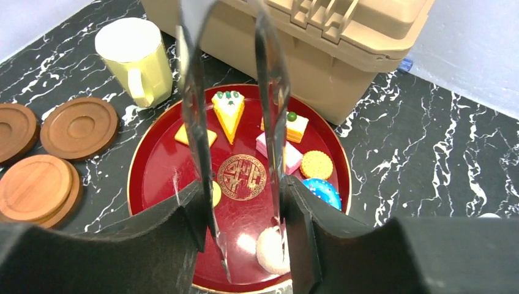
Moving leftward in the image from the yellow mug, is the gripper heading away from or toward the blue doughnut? away from
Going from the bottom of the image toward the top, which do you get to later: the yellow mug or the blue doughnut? the yellow mug
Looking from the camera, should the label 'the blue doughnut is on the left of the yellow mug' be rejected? yes
